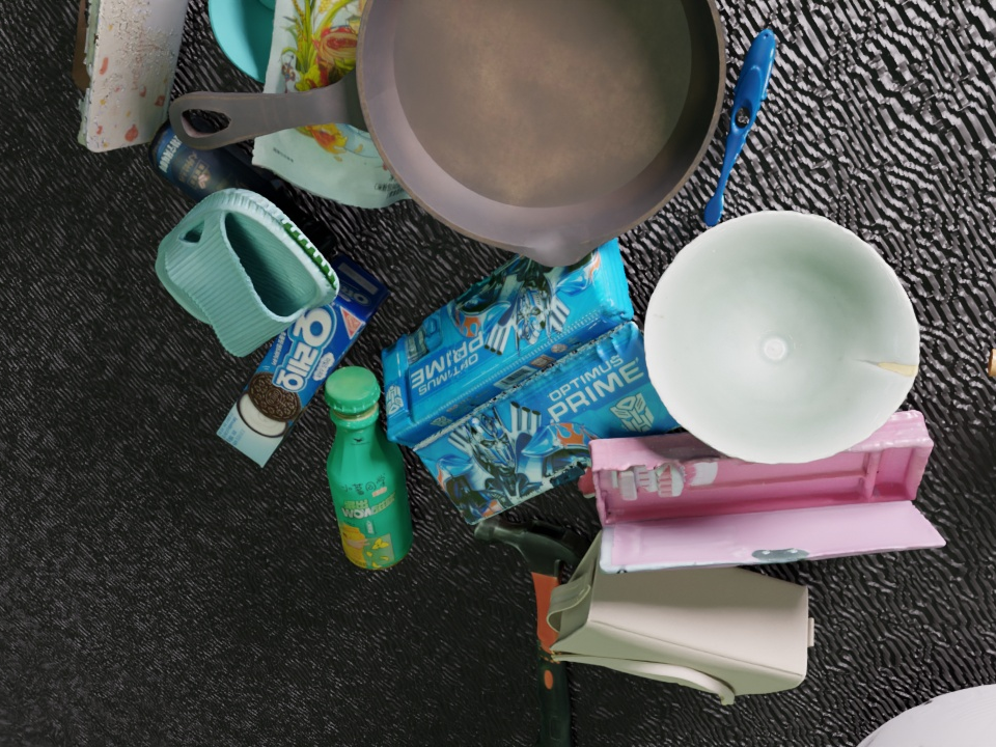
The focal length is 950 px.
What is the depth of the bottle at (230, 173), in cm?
76.7
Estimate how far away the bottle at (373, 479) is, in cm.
84.8
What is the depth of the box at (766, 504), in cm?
66.6
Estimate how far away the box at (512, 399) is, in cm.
72.2
